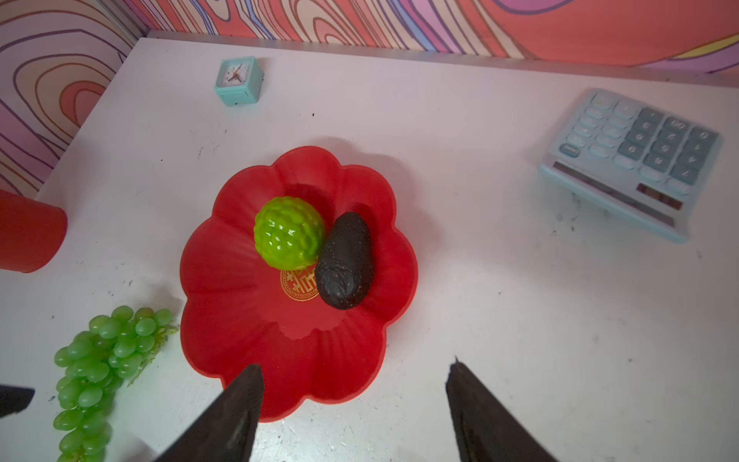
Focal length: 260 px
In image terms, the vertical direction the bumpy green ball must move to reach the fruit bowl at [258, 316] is down.
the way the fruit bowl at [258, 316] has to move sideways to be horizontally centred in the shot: right.
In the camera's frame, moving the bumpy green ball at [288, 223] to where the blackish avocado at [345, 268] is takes 5.9 cm to the right, 4.0 cm down and 2.1 cm back.
